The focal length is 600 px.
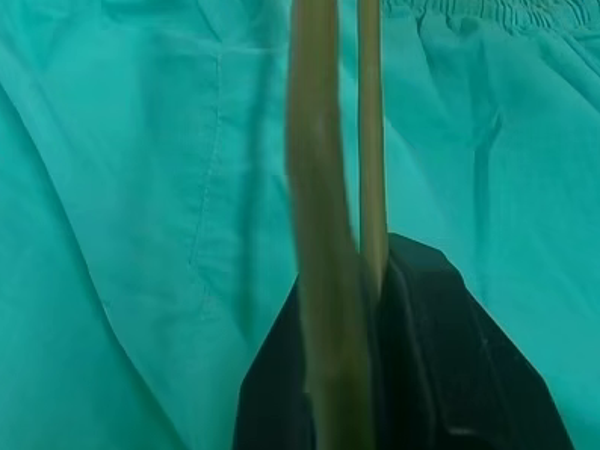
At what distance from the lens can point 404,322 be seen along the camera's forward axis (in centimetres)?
6.9

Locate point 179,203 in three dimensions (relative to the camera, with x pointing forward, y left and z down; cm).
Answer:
(18.1, 3.6, -0.7)

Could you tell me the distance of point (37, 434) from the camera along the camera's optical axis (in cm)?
14.8

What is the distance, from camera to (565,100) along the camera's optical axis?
0.667ft

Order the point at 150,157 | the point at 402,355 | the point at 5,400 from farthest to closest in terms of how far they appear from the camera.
the point at 150,157, the point at 5,400, the point at 402,355

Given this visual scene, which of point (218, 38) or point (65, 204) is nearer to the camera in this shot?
point (65, 204)

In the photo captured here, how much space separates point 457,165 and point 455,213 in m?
0.02

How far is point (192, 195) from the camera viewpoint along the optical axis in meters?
0.18

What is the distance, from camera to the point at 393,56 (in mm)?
219

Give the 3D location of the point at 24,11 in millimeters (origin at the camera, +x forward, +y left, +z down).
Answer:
(217, 100, -78)

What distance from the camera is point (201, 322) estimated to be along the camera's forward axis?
0.16 metres

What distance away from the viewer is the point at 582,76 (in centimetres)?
21.8

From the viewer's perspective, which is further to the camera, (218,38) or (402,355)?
(218,38)

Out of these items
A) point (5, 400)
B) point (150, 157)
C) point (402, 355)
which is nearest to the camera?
point (402, 355)

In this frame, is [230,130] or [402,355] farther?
[230,130]

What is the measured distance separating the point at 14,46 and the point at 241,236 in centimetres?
11.0

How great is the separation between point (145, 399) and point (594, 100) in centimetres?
18.5

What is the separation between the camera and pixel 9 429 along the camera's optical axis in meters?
0.15

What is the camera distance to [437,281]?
7.3 centimetres

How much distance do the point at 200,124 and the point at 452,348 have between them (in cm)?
15.0

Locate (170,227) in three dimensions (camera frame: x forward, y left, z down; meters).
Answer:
(0.175, 0.038, 0.001)

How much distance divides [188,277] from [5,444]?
59 millimetres
